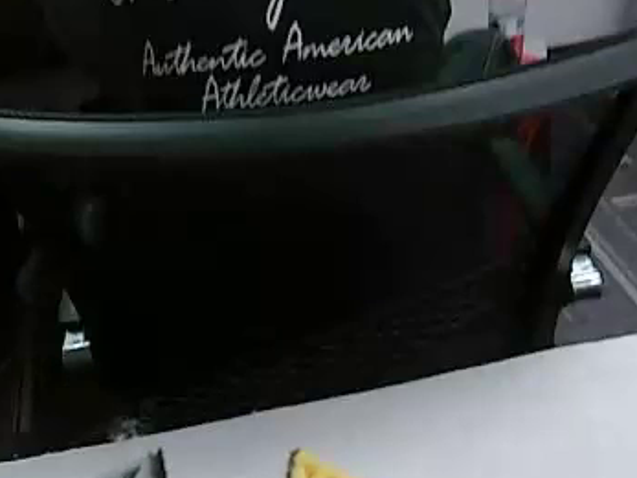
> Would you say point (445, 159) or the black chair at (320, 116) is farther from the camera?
point (445, 159)
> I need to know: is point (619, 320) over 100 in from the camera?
No.
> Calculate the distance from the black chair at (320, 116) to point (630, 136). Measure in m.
0.277
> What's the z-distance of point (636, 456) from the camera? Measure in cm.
49.3
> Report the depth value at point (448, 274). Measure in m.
0.687
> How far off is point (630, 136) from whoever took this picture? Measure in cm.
62.5
